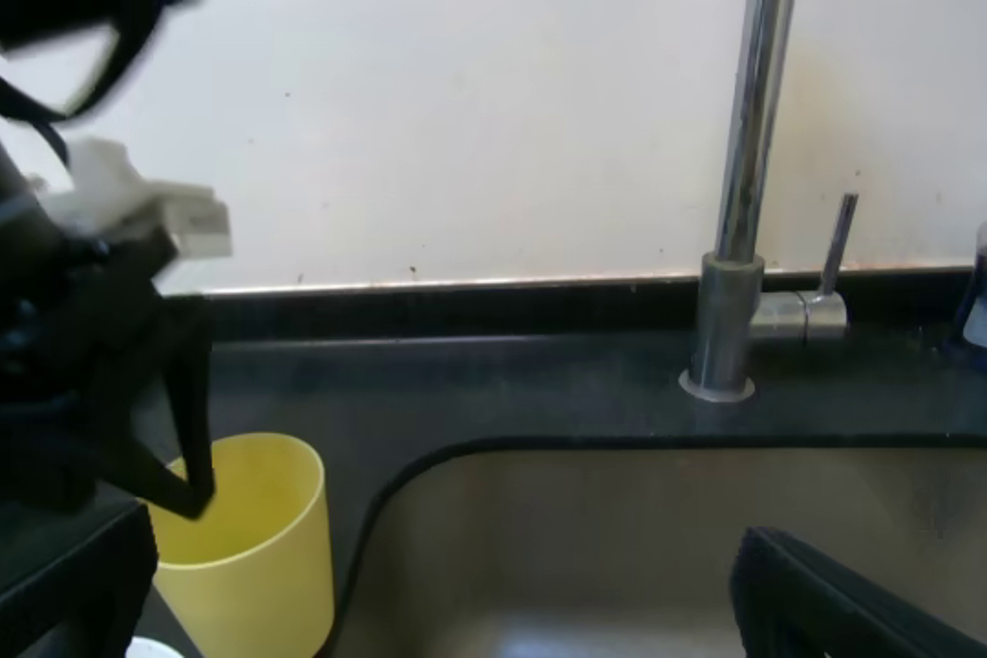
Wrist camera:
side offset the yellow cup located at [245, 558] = left by 7 centimetres
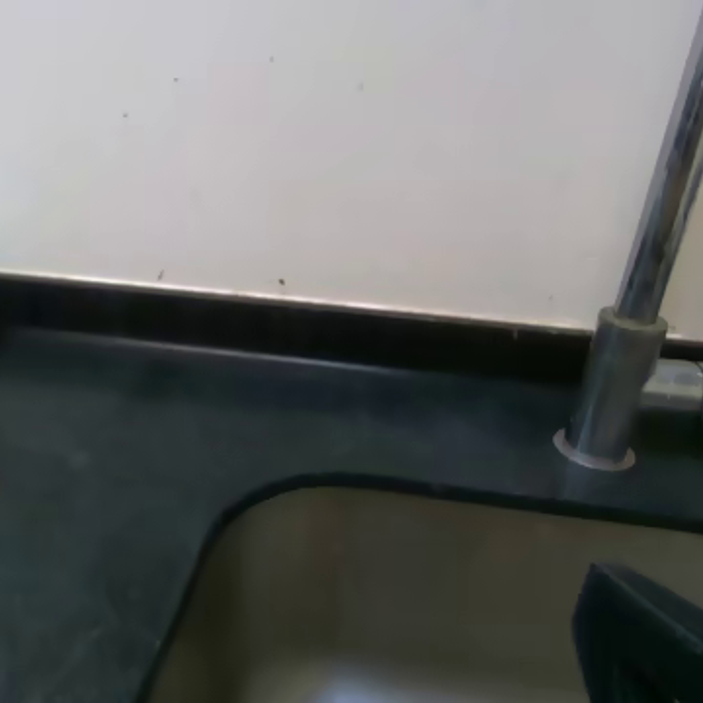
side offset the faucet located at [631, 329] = right by 20 centimetres
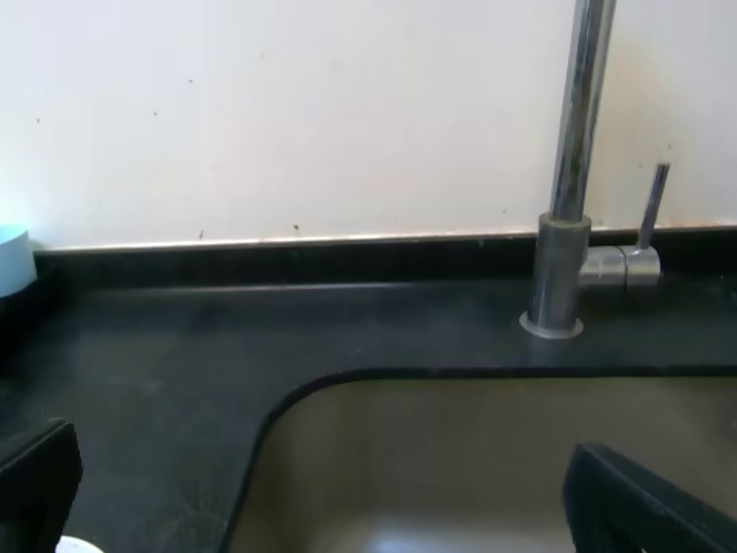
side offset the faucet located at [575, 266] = right by 19 centimetres
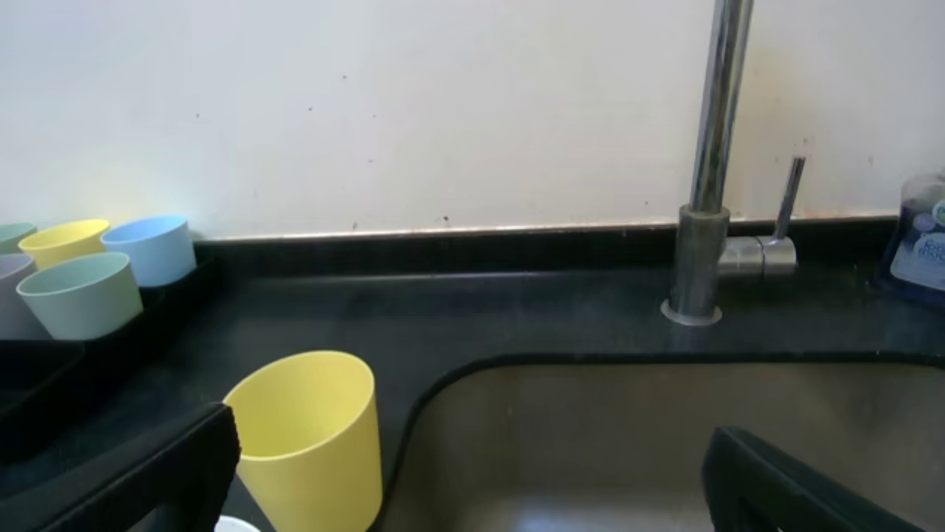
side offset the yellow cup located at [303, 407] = left by 10 centimetres
